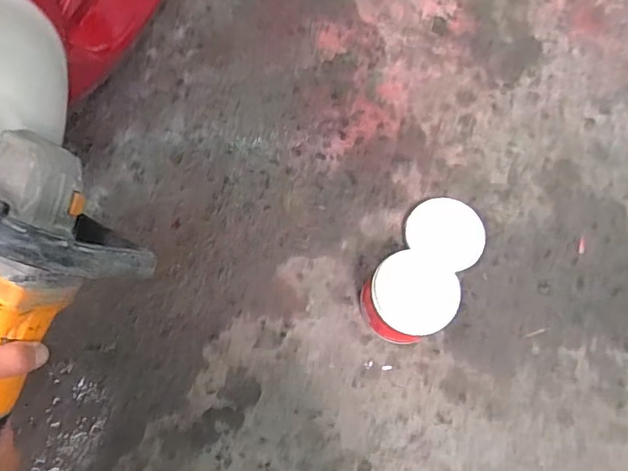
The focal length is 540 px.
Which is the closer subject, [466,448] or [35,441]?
[35,441]

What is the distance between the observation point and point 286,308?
0.740 m

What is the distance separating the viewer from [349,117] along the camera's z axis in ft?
2.875

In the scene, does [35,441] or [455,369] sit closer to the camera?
[35,441]

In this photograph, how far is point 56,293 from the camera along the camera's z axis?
15.39 inches

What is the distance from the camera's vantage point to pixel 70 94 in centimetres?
51.7

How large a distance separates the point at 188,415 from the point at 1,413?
29.8 cm

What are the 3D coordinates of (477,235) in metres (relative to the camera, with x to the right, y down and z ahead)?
(0.223, 0.005, 0.808)

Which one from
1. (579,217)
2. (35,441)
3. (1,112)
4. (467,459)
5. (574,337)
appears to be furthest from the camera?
(579,217)

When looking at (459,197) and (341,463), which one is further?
(459,197)

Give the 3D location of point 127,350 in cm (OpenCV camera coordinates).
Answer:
(-25.2, 15.4, 68.5)

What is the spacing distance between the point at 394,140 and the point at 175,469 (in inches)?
22.63

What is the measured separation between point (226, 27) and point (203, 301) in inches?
17.99

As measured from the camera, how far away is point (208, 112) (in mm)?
841

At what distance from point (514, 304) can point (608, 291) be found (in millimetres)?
141

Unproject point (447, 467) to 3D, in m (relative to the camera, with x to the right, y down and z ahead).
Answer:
(0.167, 0.298, 0.692)

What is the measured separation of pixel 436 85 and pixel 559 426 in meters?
0.534

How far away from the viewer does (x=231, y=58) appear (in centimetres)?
87.8

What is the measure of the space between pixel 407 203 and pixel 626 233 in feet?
1.066

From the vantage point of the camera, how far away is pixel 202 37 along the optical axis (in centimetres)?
88.8

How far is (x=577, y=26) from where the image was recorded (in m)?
1.025

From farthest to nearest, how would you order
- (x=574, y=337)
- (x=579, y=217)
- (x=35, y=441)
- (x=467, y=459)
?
1. (x=579, y=217)
2. (x=574, y=337)
3. (x=467, y=459)
4. (x=35, y=441)

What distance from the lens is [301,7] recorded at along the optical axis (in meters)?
0.938
